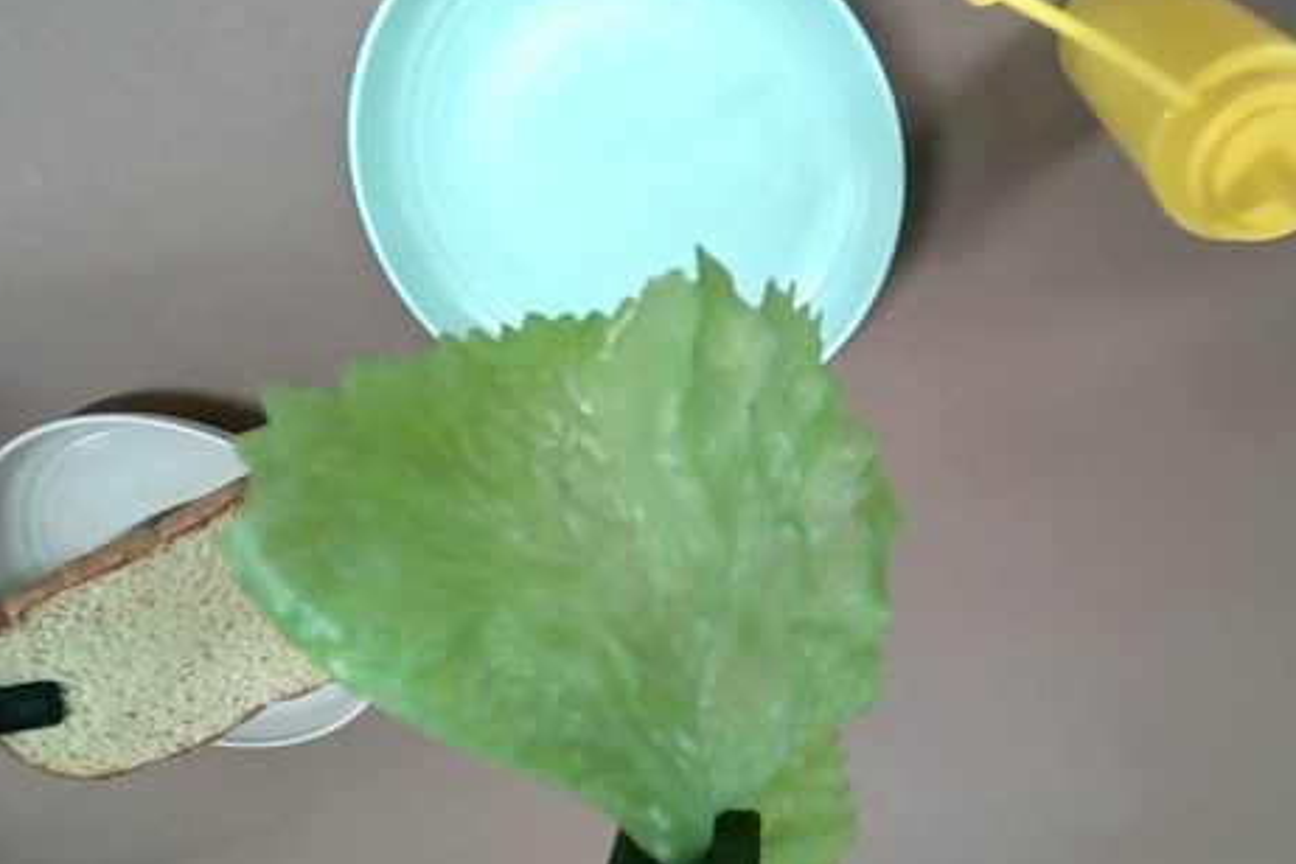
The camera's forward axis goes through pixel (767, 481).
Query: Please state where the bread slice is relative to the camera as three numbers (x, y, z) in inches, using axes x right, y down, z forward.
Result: (-11.1, 2.6, 19.3)
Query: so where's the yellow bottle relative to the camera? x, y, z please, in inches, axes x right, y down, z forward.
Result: (4.2, -3.3, 9.7)
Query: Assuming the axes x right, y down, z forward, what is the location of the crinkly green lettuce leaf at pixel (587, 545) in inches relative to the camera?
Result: (-0.9, 0.3, 5.7)
